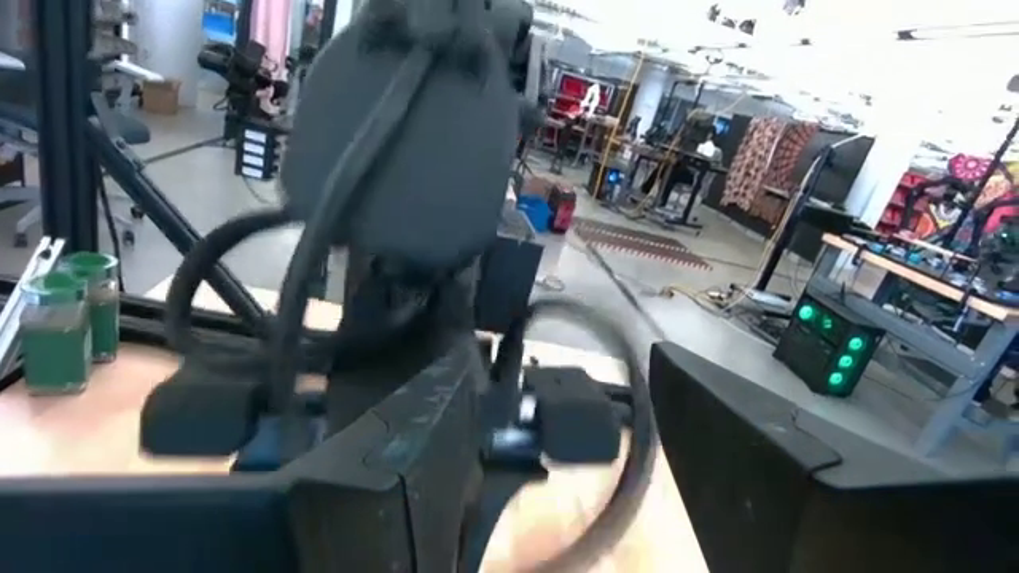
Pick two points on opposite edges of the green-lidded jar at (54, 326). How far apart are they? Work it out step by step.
True size: about 11.2 cm
Opposite edges: (51, 272), (59, 393)
Apparent size = sqrt((59 - 51)^2 + (393 - 272)^2) = 121 px
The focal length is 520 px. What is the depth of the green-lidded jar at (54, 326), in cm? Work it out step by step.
Depth = focal length * true size / apparent size = 520 * 11.2 / 121 = 48.1 cm
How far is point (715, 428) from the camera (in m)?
0.078
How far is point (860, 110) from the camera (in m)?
4.566
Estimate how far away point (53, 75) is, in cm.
47.0
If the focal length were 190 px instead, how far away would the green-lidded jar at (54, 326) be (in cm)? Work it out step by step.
Depth = focal length * true size / apparent size = 190 * 11.2 / 121 = 17.6 cm
